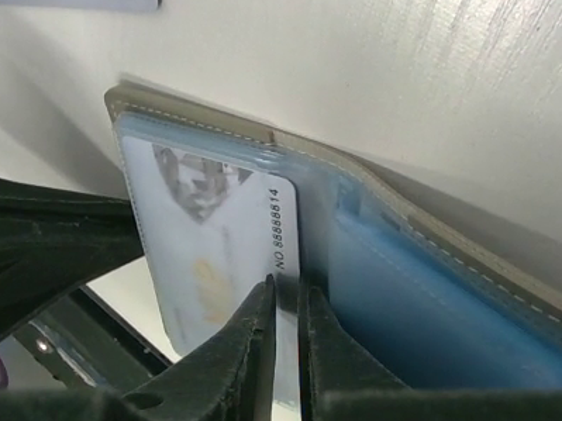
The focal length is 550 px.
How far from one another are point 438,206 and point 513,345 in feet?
0.102

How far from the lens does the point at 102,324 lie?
0.947ft

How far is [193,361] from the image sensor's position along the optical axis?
92 mm

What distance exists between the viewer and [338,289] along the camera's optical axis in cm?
12.2

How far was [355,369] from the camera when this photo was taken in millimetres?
86

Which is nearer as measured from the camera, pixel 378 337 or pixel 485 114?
pixel 485 114

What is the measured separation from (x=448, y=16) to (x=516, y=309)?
5.3cm

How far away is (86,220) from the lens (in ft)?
0.575

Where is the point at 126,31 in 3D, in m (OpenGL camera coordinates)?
(-0.041, 0.047, -0.148)

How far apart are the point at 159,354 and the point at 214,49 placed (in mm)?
187

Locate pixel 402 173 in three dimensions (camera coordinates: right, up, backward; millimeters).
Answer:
(25, 7, -113)

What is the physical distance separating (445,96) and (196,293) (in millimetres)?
106

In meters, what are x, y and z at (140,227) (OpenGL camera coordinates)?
(-0.044, -0.005, -0.174)

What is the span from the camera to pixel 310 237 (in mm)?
133

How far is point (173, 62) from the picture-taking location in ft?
0.466

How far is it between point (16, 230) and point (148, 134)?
0.049 meters

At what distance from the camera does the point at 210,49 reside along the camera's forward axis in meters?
0.131

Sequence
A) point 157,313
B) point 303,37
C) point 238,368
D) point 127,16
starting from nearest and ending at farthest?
point 238,368
point 303,37
point 127,16
point 157,313

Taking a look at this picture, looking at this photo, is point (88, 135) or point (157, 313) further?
point (157, 313)

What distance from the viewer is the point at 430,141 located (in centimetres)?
10.4

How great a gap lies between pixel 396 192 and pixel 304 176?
21mm

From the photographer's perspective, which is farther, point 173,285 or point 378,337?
point 173,285

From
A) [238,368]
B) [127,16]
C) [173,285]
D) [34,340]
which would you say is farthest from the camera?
[34,340]
